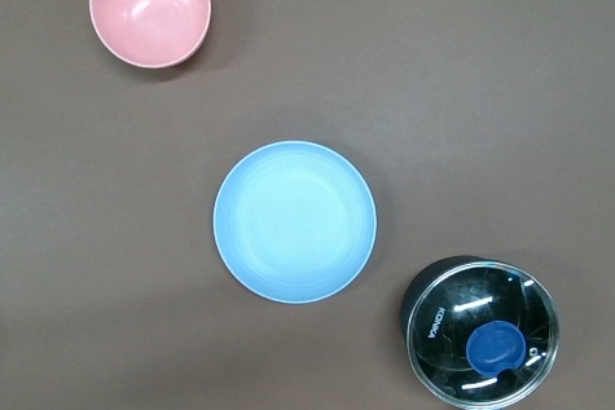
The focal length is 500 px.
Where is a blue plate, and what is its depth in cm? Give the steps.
Position in the image: (295, 221)
Opposite edges: (212, 222), (377, 222)
Size in pixels = 377 - 212 = 165 px
Physical size ≈ 20.1 cm
Depth = focal length × physical size / size in pixels = 500 × 20.1 / 165 = 60.9 cm
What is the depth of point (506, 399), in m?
0.572
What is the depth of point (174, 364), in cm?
66.1
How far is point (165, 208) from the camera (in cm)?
63.7
